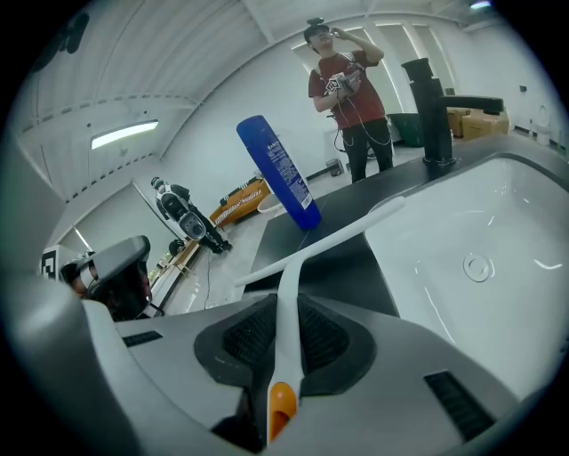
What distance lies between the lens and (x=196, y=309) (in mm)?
1477

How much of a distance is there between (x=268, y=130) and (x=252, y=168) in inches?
121.32

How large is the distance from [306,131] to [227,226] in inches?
116.96

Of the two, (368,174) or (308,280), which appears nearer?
(308,280)

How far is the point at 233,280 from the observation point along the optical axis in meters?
1.560

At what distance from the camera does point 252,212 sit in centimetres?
322.6

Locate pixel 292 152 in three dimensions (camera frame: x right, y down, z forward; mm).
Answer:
(116, -1550, 2546)

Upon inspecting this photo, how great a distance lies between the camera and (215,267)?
2.081 meters

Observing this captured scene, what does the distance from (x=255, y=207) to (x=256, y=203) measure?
3.95 inches

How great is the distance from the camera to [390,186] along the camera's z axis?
0.680 ft

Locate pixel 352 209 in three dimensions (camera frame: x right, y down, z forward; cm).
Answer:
(11.2, -3.2, 21.6)

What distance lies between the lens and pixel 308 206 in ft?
0.663

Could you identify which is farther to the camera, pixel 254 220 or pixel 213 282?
pixel 254 220

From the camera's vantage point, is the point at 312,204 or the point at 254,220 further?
the point at 254,220

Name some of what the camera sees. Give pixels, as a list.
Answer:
- squeegee (292, 266)
- basin (480, 259)

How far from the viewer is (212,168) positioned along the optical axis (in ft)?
9.587

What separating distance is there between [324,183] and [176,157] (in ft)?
12.507

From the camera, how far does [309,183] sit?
8.877ft
